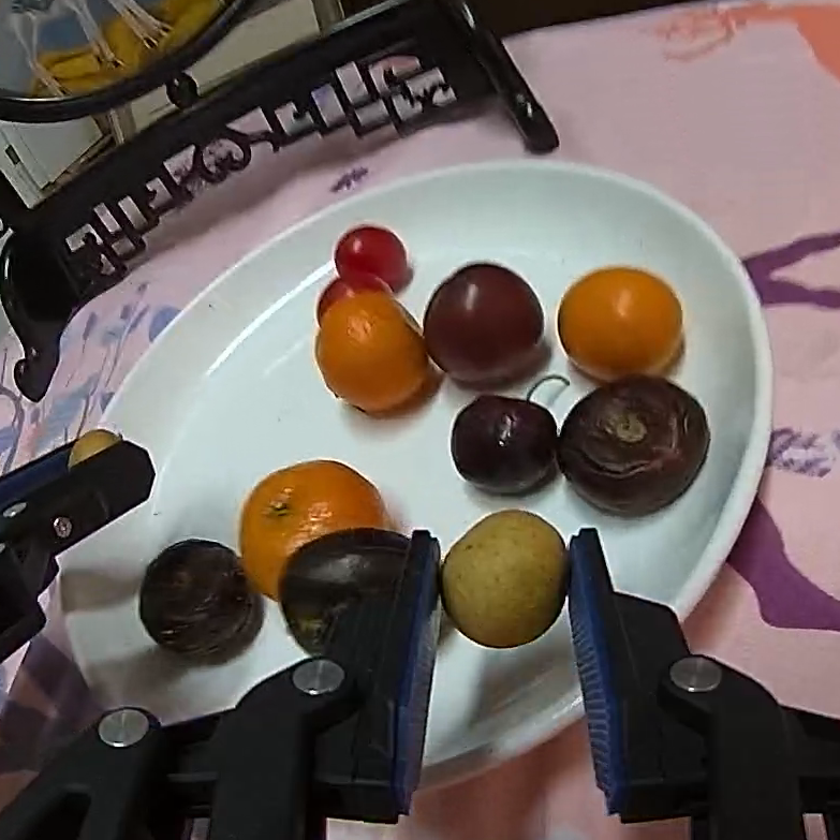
Does a push to the right in the image carry the wrinkled brown fruit at (634,443) toward or away from the dark cherry at (503,443)?

away from

Which way would a fan aimed from the dark oval fruit at (337,575) at the dark cherry at (503,443) push the air, left or right as seen by the camera?

right

Ranking the objects by how close they appear to the image's bottom edge, closest first, does the dark oval fruit at (337,575) rank above the wrinkled brown fruit at (634,443)?

yes

Suppose the photo is turned upside down. Does the dark oval fruit at (337,575) end up nearer the top than the wrinkled brown fruit at (634,443)?

yes

